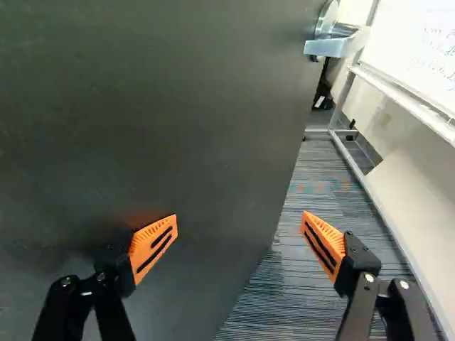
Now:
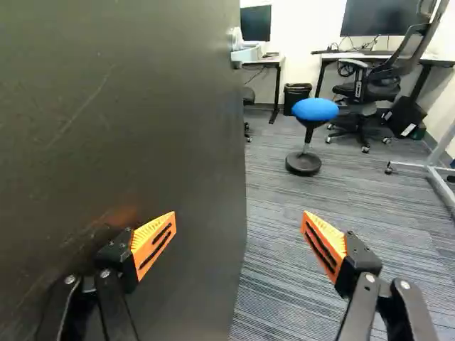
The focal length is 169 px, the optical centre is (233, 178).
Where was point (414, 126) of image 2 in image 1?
[323, 97]
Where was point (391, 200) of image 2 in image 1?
[303, 161]
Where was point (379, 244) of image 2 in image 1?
[292, 196]
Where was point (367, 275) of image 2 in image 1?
on the gripper
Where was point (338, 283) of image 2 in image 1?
on the gripper
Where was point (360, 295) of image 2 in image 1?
on the gripper
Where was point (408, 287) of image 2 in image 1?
on the gripper
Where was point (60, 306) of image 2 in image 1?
on the gripper
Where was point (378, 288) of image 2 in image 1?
on the gripper
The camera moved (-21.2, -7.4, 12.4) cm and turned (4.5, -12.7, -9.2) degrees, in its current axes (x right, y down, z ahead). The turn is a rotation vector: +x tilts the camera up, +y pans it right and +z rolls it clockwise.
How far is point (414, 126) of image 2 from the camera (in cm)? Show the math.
In image 1: (323, 97)
Lens distortion: too large to triangulate
Depth by eye ≈ 177.1 cm
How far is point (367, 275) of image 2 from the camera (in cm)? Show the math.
In image 1: it moves with the camera, so can't triangulate
Depth by eye ≈ 10.4 cm
